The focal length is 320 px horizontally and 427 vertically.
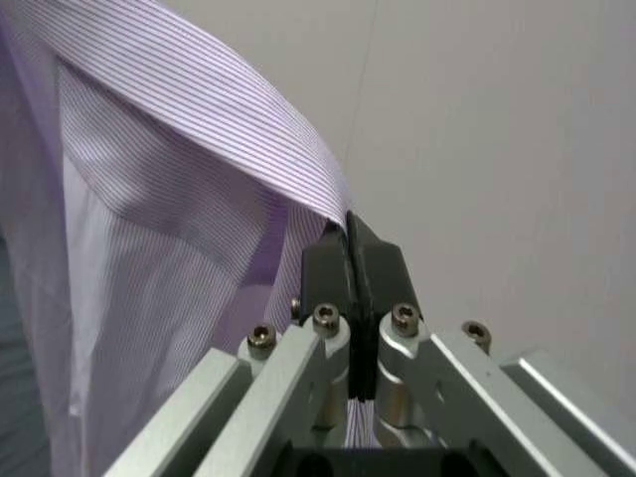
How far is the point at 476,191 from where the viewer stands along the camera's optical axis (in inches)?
20.58

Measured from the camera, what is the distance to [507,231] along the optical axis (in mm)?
507

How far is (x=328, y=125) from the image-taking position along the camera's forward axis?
2.202 feet

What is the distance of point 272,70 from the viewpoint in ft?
2.40

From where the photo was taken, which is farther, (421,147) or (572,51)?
(421,147)

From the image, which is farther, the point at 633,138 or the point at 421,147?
the point at 421,147

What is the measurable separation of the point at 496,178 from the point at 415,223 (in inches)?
5.69

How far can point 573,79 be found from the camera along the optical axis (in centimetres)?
42.3

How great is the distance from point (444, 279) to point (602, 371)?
23.7 cm

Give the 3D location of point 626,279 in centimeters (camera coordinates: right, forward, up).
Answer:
(42.1, 43.0, -3.9)

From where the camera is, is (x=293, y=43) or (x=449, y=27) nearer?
(x=449, y=27)

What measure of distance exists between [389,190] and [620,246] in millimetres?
338

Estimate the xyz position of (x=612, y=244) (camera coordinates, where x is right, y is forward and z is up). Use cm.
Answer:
(40.4, 43.1, -0.4)

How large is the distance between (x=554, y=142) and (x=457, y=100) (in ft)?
0.46

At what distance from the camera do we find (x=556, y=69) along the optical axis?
16.98 inches

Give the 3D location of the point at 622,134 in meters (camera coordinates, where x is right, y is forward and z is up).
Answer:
(0.392, 0.406, 0.101)

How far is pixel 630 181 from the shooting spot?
410mm

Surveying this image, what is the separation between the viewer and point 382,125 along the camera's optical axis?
599mm

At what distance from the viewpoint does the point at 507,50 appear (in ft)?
1.51

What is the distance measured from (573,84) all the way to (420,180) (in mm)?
230

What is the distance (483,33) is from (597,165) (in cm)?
20.7
